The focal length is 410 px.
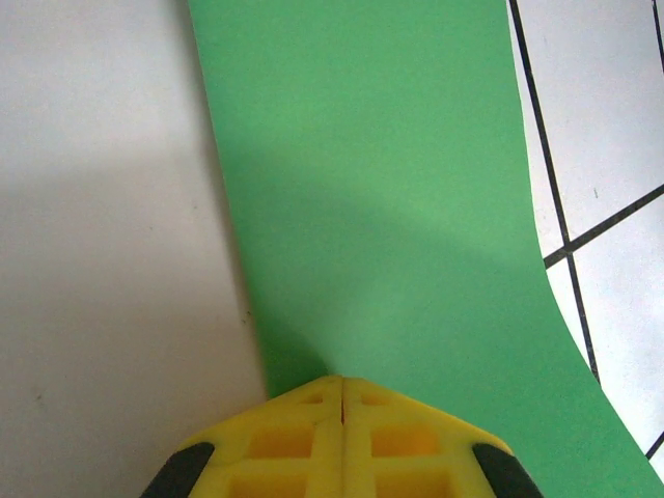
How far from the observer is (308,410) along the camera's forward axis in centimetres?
7.5

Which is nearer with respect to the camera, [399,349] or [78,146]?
[78,146]

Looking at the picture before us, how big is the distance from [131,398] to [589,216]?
157 millimetres

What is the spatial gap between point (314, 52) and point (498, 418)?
0.378 feet

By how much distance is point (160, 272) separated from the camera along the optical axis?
0.08 metres

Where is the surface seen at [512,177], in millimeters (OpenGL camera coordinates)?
(57, 23, -127)

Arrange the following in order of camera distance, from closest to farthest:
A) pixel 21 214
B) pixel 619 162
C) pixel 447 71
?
pixel 21 214 → pixel 447 71 → pixel 619 162

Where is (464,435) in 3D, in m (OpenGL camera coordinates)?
(0.022, -0.030, -0.067)

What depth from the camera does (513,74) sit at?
127 millimetres

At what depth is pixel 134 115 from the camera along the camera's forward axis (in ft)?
0.24

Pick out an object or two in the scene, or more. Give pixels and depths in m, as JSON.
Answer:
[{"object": "green paper", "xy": [384, 187], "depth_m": 0.102}]

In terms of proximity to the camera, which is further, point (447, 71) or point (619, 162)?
point (619, 162)

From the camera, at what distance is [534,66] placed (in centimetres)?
13.3

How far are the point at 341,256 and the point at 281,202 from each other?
1.9cm

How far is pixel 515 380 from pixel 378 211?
74 mm

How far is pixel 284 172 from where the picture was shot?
0.09 metres

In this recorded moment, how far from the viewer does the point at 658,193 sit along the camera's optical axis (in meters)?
0.18

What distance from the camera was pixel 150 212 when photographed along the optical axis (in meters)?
0.08
